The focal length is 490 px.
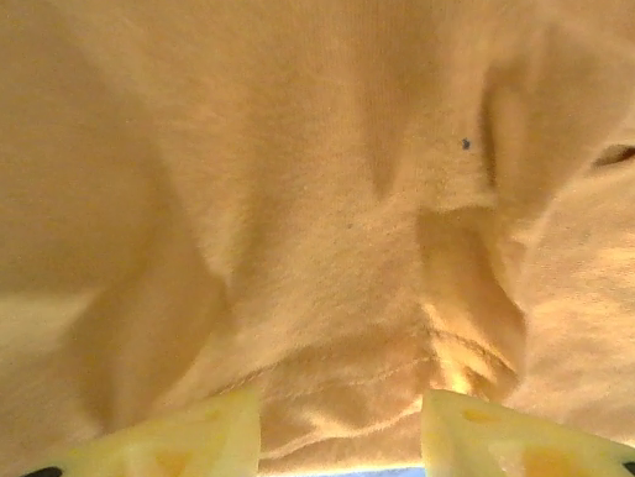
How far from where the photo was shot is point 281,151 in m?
0.085

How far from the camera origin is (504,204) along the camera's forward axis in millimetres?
87

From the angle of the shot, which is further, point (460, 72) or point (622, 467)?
point (460, 72)

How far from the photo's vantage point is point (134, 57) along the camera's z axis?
2.85 inches

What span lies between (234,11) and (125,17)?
1.6 cm

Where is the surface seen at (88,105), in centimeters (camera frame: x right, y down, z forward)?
(-3.4, -2.0, 7.3)

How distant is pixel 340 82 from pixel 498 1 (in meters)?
0.029

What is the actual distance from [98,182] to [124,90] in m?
0.015

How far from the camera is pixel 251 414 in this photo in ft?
0.285

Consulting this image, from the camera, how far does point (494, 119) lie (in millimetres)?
84

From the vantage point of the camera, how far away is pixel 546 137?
0.080 metres

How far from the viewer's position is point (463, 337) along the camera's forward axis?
106 millimetres

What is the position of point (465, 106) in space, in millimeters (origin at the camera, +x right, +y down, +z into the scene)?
(26, -23, 85)

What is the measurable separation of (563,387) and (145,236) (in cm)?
12.3

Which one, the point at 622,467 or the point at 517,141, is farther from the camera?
the point at 517,141

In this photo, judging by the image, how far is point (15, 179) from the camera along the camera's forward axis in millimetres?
75

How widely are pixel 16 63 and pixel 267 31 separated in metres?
0.036

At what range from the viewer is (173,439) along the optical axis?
73mm

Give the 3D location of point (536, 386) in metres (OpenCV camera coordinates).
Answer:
(0.062, 0.041, 0.133)

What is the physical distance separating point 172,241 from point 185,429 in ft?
0.100
